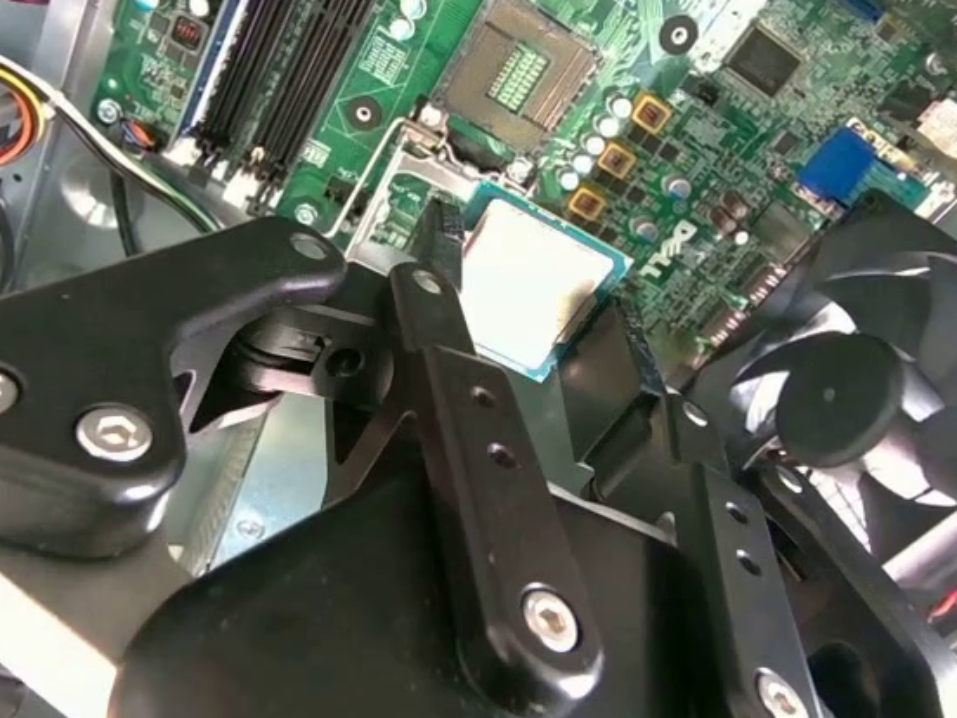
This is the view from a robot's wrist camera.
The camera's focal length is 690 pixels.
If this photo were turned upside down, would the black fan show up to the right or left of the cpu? Left.
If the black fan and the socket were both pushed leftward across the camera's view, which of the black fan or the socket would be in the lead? The socket.
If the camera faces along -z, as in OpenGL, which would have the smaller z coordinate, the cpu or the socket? The socket.
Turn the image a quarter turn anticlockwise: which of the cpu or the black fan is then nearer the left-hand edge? The cpu.
